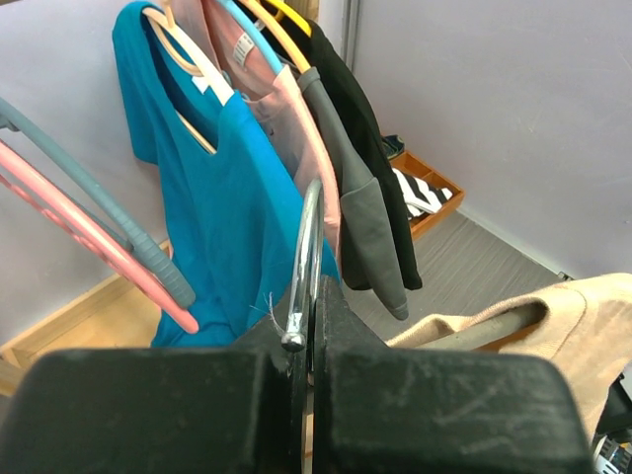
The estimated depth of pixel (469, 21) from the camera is 681 millimeters.
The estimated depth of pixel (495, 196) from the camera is 836 millimeters.
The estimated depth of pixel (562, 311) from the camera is 147 millimeters.
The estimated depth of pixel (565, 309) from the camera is 148 millimeters.
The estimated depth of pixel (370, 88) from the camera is 925 millimeters.
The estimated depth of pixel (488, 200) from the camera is 855 millimeters.
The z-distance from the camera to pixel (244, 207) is 359 millimeters.
